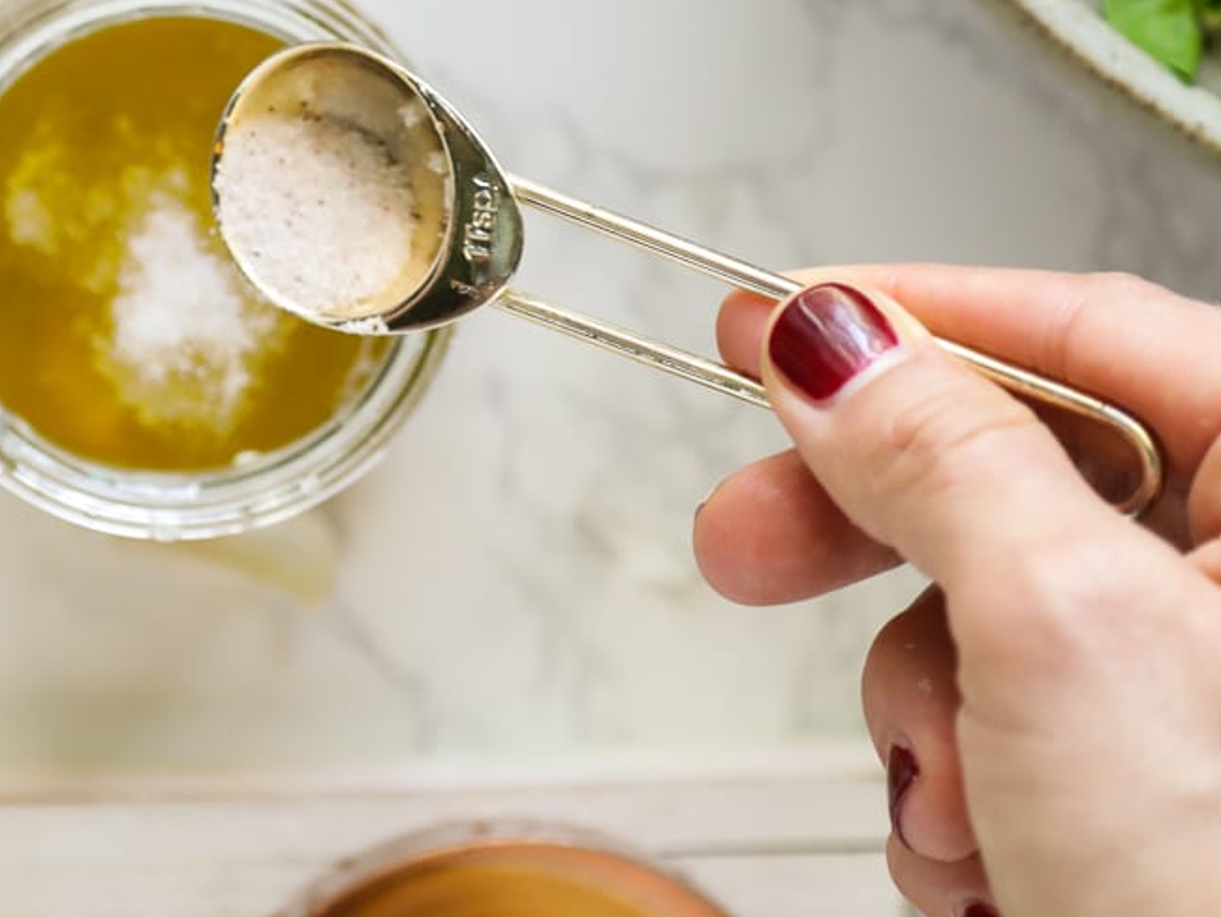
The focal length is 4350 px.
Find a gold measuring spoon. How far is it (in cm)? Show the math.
Pixel: (478, 239)
Opposite edges: (220, 143), (1159, 468)
Size in pixels = √((1159 - 220)² + (468 - 143)²) = 994 px
Physical size ≈ 11.5 cm
Depth = focal length · physical size / size in pixels = 4350 · 11.5 / 994 = 50.3 cm
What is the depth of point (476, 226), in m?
0.496
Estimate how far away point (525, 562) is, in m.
0.579
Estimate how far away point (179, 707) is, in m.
0.577
